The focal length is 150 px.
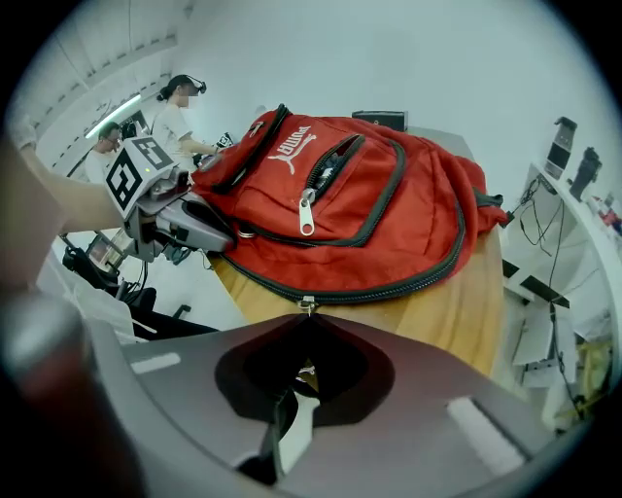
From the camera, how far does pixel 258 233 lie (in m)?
0.192

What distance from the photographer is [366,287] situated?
0.383ft

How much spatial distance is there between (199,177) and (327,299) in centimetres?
31.2

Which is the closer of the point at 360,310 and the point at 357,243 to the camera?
the point at 360,310

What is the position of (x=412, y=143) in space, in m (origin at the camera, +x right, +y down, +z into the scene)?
(0.153, -0.155, 0.170)

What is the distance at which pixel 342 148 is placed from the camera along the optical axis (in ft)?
0.485

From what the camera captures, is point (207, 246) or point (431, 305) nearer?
point (431, 305)

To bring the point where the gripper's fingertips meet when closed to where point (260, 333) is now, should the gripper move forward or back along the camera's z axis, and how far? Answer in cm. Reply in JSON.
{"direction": "back", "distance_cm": 3.9}

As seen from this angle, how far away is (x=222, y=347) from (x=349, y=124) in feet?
0.935

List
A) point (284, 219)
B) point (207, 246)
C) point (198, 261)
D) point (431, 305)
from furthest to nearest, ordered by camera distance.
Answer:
point (198, 261), point (207, 246), point (284, 219), point (431, 305)

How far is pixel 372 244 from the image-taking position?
142mm

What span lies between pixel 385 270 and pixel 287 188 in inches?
5.06

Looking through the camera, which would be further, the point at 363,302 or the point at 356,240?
the point at 356,240

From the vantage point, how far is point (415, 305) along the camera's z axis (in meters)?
0.104

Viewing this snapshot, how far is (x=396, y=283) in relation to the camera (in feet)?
0.362

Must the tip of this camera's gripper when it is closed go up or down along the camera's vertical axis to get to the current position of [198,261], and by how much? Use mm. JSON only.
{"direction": "down", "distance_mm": 124}

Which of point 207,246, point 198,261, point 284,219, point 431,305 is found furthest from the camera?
point 198,261

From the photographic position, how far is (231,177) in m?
0.197

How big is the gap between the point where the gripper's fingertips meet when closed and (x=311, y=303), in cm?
2.1

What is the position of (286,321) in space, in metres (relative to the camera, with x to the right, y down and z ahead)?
(-0.017, 0.051, 0.091)

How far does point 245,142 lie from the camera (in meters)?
0.218

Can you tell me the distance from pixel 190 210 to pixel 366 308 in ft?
0.838

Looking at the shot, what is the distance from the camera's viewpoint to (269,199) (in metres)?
0.158

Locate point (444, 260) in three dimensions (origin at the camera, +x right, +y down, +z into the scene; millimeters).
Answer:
(121, 14, 106)

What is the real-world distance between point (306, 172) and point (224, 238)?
13.2 cm

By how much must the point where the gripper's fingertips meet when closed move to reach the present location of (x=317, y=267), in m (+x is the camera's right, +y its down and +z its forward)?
(0.012, -0.031, 0.032)

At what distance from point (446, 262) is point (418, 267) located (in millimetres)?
29
